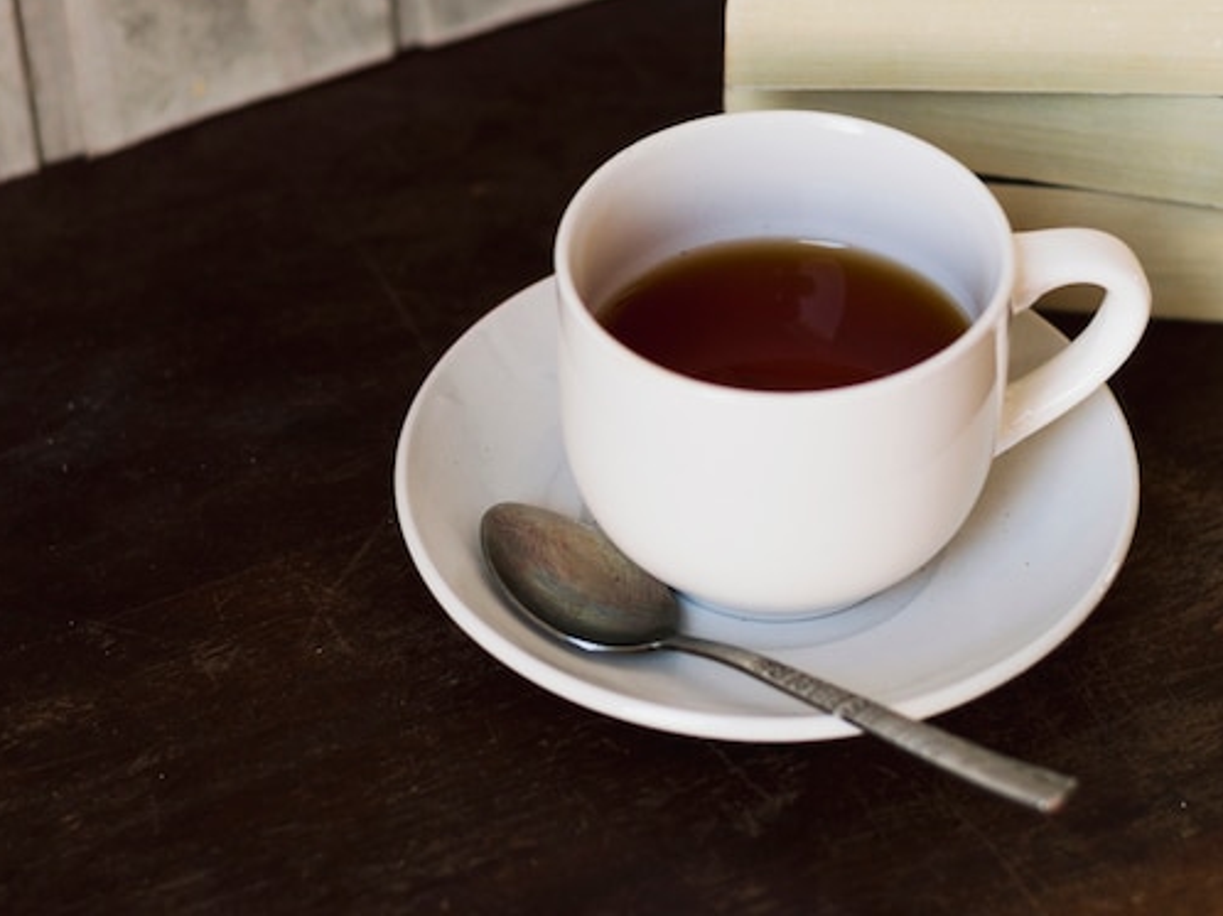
Let me know whether the metal spoon is farther from the camera than 27 centimetres. yes
Distance from camera to the white saucer: does it exceed 27 centimetres? yes
Camera-to-white ceramic cup at column 831, row 445 range? Roughly is fine. Don't use digits. fifty-seven centimetres
